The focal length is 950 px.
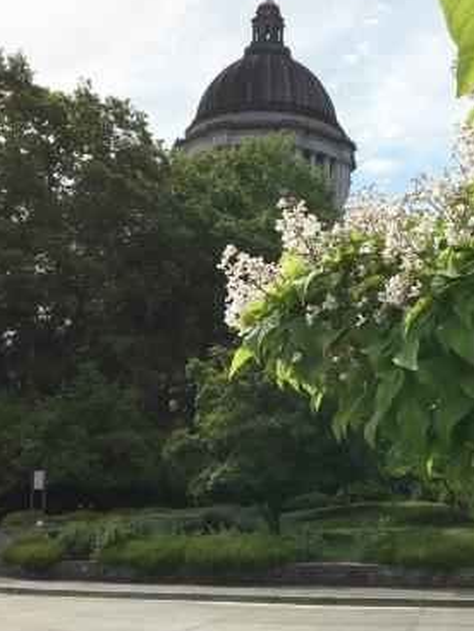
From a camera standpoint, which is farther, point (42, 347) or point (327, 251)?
point (42, 347)

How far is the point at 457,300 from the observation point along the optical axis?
377 cm

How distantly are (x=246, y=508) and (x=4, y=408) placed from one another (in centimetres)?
1414

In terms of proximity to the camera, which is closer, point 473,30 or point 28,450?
point 473,30

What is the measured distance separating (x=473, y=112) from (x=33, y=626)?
14.3m

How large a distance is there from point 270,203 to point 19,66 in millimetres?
18025

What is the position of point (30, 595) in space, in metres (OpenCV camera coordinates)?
(-4.80, 6.52, 22.66)

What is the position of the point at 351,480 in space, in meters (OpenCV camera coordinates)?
(3.38, 4.89, 28.23)

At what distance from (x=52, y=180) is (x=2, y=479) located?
13720 mm

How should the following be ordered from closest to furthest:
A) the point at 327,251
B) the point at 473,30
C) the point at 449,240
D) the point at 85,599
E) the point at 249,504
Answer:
the point at 473,30 → the point at 449,240 → the point at 327,251 → the point at 85,599 → the point at 249,504

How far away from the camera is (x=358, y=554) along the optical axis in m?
23.4

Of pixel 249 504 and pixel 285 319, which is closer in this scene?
pixel 285 319

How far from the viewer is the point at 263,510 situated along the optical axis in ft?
94.8

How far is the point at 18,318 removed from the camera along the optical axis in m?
45.1

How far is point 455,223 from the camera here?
4562mm

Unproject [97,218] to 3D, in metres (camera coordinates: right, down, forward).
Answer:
(-6.50, -4.53, 44.49)

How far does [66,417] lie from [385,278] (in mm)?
35752

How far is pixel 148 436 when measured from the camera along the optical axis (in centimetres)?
4040

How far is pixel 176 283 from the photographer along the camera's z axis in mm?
47274

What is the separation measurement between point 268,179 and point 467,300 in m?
54.7

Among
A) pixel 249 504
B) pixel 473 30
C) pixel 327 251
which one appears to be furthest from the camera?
pixel 249 504

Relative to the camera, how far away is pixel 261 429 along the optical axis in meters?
25.9

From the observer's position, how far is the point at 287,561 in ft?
75.6
